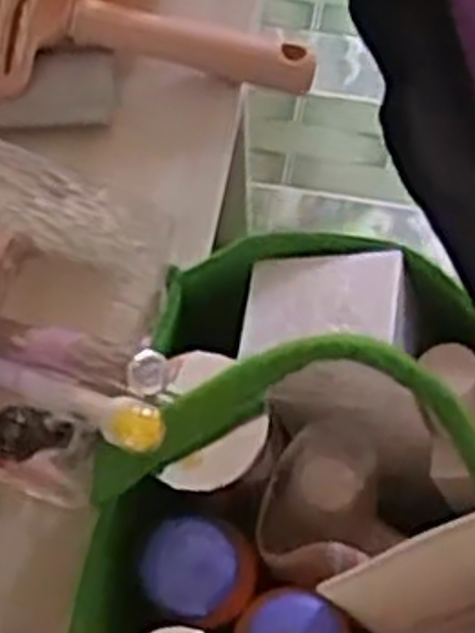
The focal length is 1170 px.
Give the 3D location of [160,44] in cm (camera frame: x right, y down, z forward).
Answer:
(-3.5, -12.2, 52.1)

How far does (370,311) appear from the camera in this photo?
420mm

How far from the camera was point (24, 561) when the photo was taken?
44.5 centimetres

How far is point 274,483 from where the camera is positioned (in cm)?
42.8

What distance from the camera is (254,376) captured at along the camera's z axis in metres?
0.366

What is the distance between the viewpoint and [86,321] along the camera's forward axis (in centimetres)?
50.5

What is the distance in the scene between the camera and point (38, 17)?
0.512m

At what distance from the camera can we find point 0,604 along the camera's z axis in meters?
0.434

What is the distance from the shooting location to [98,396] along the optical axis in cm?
37.9

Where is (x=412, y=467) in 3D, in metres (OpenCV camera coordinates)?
(0.073, 0.063, 0.490)

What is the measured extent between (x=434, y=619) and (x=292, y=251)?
5.46 inches

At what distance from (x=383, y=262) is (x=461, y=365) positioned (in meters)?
0.046

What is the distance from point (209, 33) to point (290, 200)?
69.4cm

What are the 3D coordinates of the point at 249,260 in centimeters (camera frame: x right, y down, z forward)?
(0.4, -2.1, 42.8)

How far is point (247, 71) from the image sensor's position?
0.526 meters

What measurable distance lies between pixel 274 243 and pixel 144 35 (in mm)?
147
